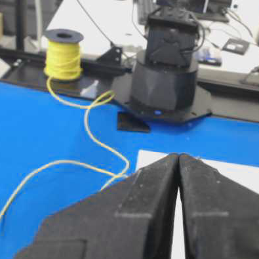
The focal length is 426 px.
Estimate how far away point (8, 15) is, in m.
3.064
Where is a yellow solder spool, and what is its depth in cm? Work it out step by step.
Location: (64, 53)
Opposite edges: (63, 81), (64, 29)
Size in pixels = √((64 - 63)² + (81 - 29)²) = 52 px
Physical size ≈ 10.4 cm
Depth = focal length · physical size / size in pixels = 426 · 10.4 / 52 = 85.2 cm
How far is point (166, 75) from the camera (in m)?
0.680
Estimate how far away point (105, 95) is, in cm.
78.1
